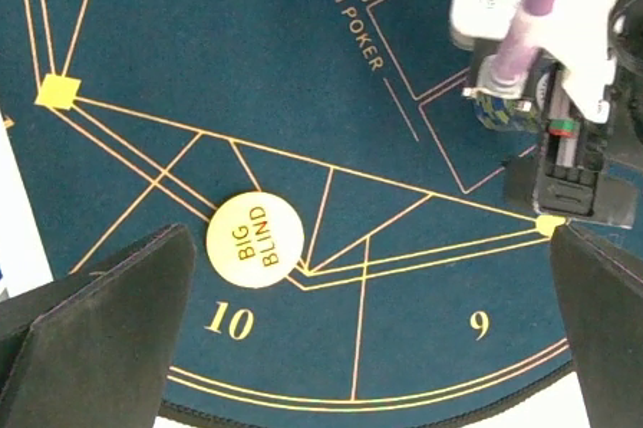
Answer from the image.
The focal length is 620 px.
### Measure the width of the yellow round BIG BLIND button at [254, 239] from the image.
That'd be about 5.1 cm.

